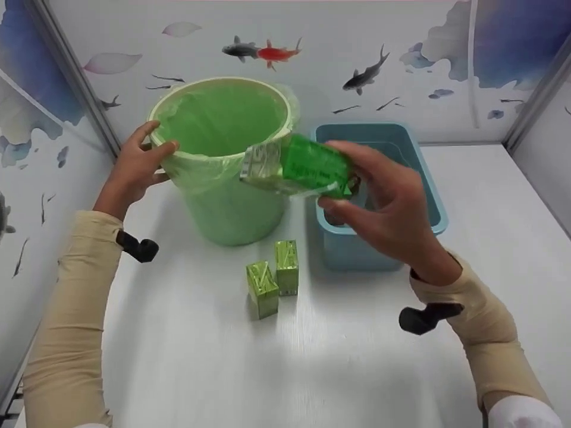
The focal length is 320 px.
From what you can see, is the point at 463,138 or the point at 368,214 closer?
the point at 368,214

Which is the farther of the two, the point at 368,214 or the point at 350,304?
the point at 350,304

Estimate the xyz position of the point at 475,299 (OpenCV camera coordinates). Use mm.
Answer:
(208, 93, 347)

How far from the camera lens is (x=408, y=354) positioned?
0.573 meters

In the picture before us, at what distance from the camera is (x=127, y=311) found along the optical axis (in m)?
0.633

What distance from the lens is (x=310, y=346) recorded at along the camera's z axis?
588mm

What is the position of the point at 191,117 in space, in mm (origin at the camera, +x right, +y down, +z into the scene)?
(-209, -214, 702)

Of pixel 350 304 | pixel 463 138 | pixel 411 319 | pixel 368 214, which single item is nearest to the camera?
pixel 368 214

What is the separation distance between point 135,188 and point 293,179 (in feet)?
1.010

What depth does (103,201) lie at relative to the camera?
0.424 meters

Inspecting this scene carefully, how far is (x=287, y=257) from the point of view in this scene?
0.580m

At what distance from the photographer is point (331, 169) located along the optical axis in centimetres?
27.1

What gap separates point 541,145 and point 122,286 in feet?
3.692

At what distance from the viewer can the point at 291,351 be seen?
0.586 metres

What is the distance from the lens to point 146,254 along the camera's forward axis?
439 mm

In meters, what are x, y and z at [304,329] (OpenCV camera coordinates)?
(0.037, 0.221, 0.609)

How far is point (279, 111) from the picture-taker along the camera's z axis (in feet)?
2.057

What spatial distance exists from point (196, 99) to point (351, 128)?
34.3cm

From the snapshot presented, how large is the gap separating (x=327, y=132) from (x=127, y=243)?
0.477 metres

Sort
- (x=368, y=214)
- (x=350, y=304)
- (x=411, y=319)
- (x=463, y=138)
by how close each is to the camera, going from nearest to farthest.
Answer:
(x=368, y=214), (x=411, y=319), (x=350, y=304), (x=463, y=138)

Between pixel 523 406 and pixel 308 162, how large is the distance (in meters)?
0.321

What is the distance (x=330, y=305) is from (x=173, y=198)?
485 mm
